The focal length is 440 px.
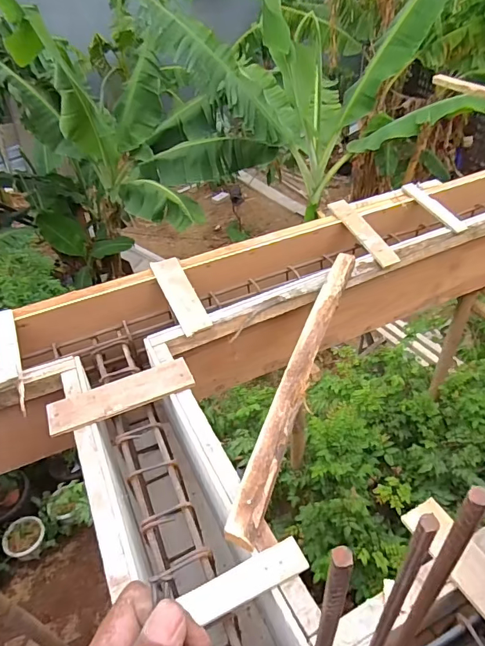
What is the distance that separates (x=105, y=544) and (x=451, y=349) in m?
1.812

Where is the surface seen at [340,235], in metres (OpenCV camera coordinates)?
(0.349, -0.310, 1.563)

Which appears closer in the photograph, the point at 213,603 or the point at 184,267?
the point at 213,603

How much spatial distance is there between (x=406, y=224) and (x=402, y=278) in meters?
0.255

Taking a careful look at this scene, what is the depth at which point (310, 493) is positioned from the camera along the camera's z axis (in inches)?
83.51

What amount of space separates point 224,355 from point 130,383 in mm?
452

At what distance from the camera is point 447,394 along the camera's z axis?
2.303 metres

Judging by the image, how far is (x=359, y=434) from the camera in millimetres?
2166

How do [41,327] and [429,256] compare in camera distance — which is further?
[429,256]

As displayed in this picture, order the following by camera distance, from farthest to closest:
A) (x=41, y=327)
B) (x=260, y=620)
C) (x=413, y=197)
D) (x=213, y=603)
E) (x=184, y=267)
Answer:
(x=413, y=197) → (x=184, y=267) → (x=41, y=327) → (x=260, y=620) → (x=213, y=603)

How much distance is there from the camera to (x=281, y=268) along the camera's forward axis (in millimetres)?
1495

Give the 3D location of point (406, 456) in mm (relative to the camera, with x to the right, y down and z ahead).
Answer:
(882, 714, 2361)

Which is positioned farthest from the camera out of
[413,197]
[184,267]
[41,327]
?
[413,197]

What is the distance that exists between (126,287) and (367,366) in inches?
72.64

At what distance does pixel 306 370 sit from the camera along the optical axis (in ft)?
3.434

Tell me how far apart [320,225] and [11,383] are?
105.8 centimetres

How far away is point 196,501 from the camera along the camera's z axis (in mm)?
1125

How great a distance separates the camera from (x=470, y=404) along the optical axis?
2134mm

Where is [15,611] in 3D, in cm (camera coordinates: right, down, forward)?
(-91.4, 116.5, 177.7)

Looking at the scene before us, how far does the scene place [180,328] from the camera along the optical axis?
4.010 ft

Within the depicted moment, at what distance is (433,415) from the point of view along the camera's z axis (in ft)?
7.268

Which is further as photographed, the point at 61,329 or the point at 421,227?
the point at 421,227

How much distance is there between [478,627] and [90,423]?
0.820 metres
